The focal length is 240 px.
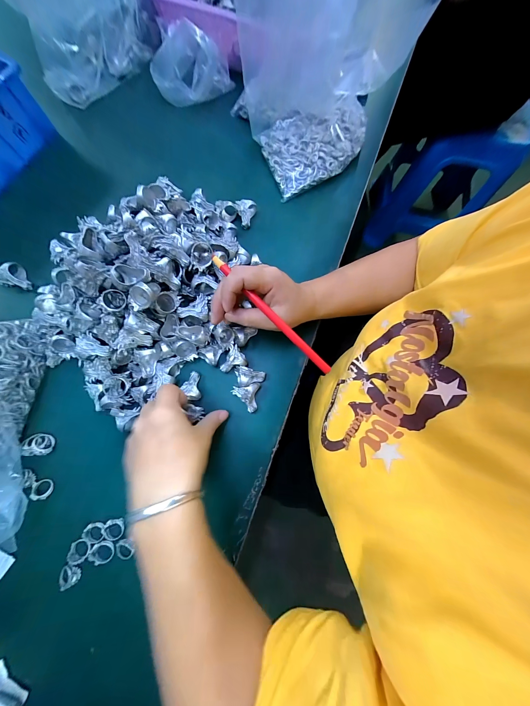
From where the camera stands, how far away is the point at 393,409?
195 millimetres

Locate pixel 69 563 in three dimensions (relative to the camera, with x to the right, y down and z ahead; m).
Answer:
(-0.220, 0.236, 0.266)

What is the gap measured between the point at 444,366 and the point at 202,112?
21.25 inches

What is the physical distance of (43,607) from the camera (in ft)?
0.858

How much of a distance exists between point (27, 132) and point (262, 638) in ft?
2.301

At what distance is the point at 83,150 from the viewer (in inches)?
16.48

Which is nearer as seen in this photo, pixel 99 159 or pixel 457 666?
pixel 457 666

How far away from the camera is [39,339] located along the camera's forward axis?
30.2cm

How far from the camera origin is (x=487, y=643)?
3.35 inches

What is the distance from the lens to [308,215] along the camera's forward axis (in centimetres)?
37.7

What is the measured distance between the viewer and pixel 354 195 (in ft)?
1.235

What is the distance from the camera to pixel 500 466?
0.116 m

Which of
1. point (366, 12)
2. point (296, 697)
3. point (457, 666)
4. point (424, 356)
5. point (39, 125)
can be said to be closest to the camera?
point (457, 666)

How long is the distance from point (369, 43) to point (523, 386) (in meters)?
0.380

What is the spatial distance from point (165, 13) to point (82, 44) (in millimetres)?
153

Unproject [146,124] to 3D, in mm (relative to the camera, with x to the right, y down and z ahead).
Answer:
(-204, -393, 406)

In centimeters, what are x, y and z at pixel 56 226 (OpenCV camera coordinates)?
(-36.2, -22.0, 41.1)

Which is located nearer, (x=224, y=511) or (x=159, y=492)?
(x=159, y=492)

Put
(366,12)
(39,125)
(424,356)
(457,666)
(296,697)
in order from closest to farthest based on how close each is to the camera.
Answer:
(457,666) < (296,697) < (424,356) < (366,12) < (39,125)

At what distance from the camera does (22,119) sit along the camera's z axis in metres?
0.363

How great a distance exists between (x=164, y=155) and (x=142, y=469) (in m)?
0.464

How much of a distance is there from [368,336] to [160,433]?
227mm
